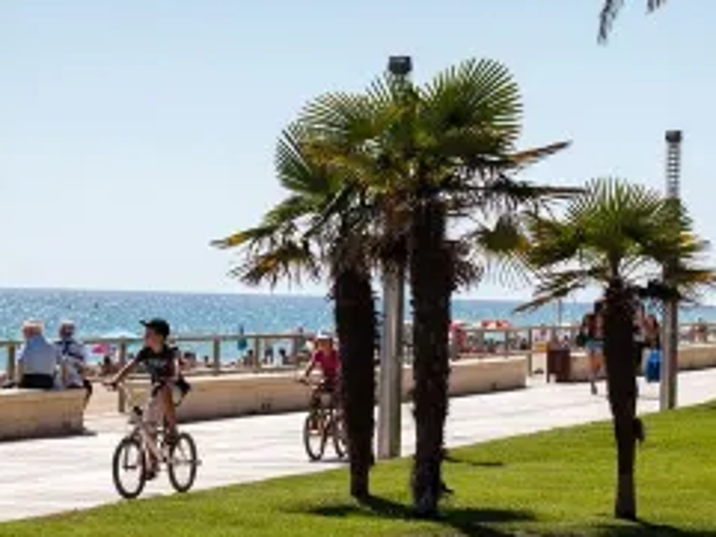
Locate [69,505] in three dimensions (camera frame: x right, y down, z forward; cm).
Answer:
(-236, 195, 2048)

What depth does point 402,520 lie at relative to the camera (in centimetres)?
1728

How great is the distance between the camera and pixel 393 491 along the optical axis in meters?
20.4

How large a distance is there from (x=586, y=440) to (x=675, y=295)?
10777 millimetres

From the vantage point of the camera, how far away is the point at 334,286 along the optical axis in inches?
763

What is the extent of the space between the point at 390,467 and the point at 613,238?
650 cm

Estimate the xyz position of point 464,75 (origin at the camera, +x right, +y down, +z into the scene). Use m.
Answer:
(0.80, -1.44, 18.40)

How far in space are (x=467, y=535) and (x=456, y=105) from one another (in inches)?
138

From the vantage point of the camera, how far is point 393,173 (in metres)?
18.2

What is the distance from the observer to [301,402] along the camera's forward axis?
41435 millimetres

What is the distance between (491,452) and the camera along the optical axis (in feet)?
89.0

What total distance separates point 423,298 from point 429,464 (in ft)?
4.01

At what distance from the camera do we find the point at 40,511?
1968 centimetres

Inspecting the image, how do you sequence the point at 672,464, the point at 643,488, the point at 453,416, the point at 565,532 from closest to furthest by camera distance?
the point at 565,532 → the point at 643,488 → the point at 672,464 → the point at 453,416

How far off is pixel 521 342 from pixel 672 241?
4243cm

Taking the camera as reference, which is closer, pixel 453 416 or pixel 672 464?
pixel 672 464

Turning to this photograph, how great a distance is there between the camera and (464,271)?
18.5 metres

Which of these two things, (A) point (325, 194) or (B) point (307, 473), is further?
(B) point (307, 473)

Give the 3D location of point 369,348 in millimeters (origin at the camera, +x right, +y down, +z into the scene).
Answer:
(94, 631, 19579)

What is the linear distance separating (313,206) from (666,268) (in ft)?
9.77

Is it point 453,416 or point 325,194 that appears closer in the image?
point 325,194

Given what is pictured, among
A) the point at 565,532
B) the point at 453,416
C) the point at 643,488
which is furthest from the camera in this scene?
the point at 453,416

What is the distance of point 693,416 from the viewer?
34.7 m
